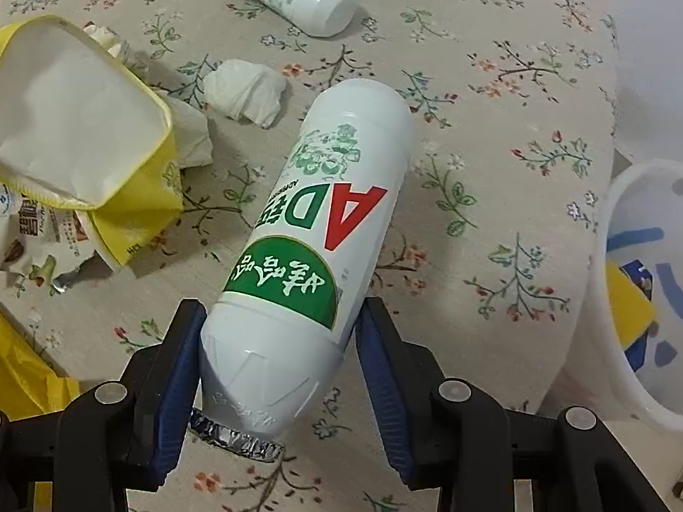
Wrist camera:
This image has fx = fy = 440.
<question>If the printed snack wrapper started tipping sideways toward the crumpled white tissue, which side of the printed snack wrapper, left or right as the camera sees it, would need a brace?
[1] left [2] right</question>
<answer>2</answer>
<question>Would sliding the crumpled white tissue rightward in the image start closing the horizontal gap to the printed snack wrapper?
[1] no [2] yes</question>
<answer>1</answer>
<question>Suppose the image is mirrored top-to-bottom; is the printed snack wrapper then positioned higher in it than the crumpled white tissue?
[1] no [2] yes</question>
<answer>2</answer>
